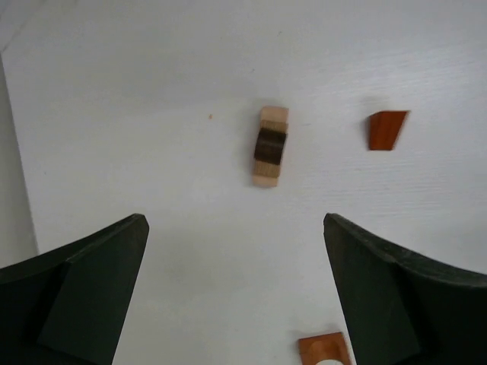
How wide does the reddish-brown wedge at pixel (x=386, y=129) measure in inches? Approximately 1.4 in
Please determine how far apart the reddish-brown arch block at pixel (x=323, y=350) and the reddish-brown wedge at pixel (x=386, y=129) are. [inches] Approximately 11.4 in
